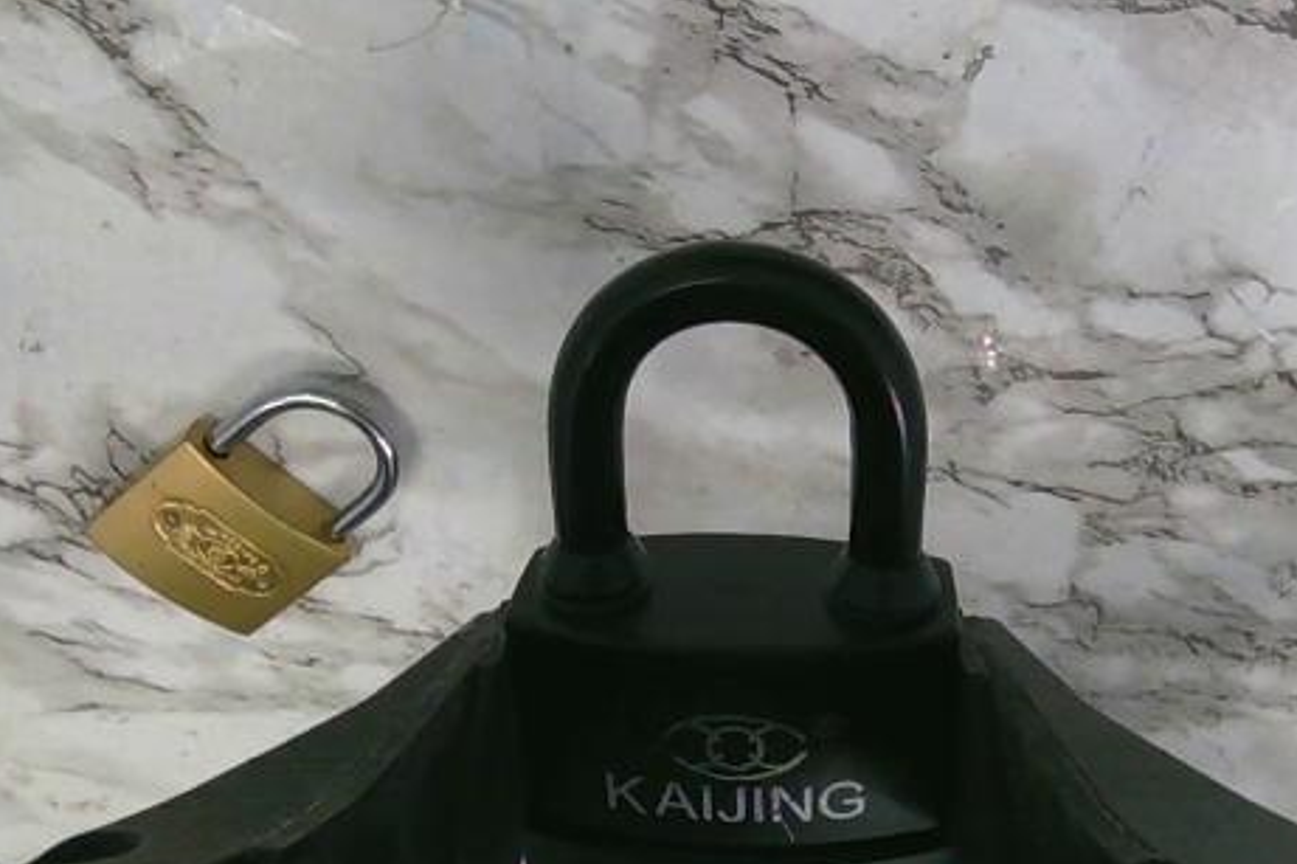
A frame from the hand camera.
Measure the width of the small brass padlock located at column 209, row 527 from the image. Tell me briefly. Best guess: 3.6 cm.
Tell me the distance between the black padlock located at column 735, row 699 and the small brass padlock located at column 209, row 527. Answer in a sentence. It's about 12.9 cm.
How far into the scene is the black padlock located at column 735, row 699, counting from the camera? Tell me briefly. 12.2 cm, roughly.
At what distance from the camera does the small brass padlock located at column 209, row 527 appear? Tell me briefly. Somewhere near 20.1 cm.
